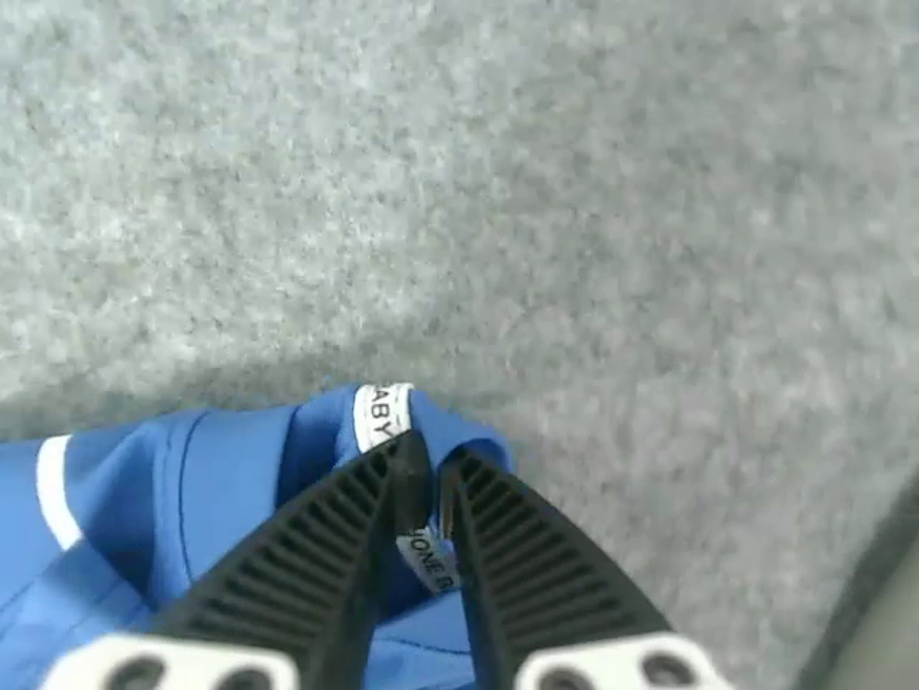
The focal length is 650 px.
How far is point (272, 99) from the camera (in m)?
0.132
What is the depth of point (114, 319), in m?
0.141
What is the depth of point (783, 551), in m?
0.157
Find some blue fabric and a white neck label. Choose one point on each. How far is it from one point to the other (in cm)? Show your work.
Blue fabric: pixel (173, 476), depth: about 12.4 cm
White neck label: pixel (381, 417), depth: about 12.8 cm
Difference across the image: about 4.0 cm
Depth difference = 12.8 - 12.4 = 0.4 cm
Straight-line distance = sqrt(difference across the image^2 + depth difference^2) = sqrt(4.0^2 + 0.4^2) = 4.0 cm
